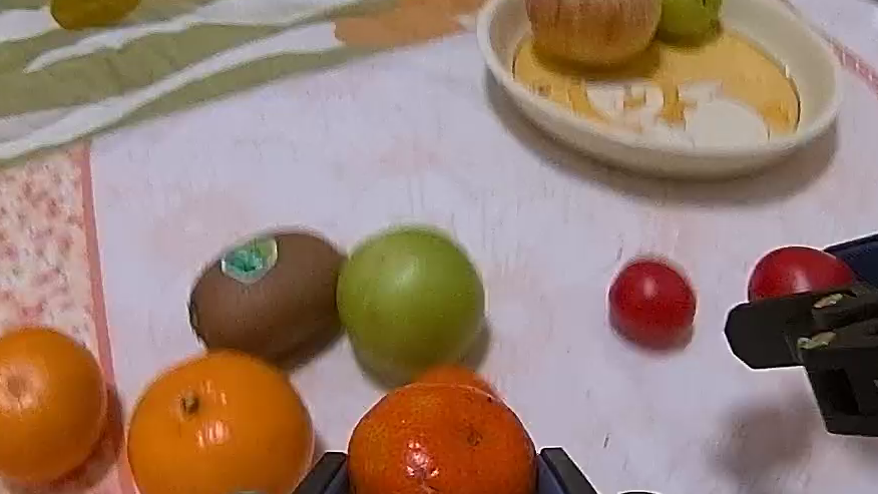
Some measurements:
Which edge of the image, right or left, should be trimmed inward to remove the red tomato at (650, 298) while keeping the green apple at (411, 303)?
right

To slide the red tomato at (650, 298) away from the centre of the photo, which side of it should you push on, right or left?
left

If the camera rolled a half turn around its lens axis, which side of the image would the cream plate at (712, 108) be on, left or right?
left

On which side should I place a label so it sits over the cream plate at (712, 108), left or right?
right

